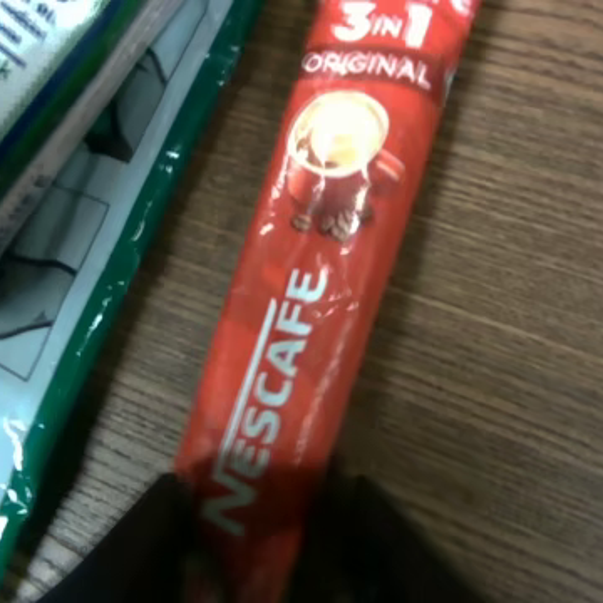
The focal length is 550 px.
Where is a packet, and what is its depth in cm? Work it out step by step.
Location: (384, 44)
Opposite edges: (238, 264), (375, 308)
Span in the image = √((375 - 238)² + (308 - 264)²) = 144 px
Real span ≈ 2.5 cm
Distance = focal length · real span / span in the image = 550 · 2.5 / 144 = 9.5 cm
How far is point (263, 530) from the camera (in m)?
0.086
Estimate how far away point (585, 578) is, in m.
0.090
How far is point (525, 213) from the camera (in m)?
0.102
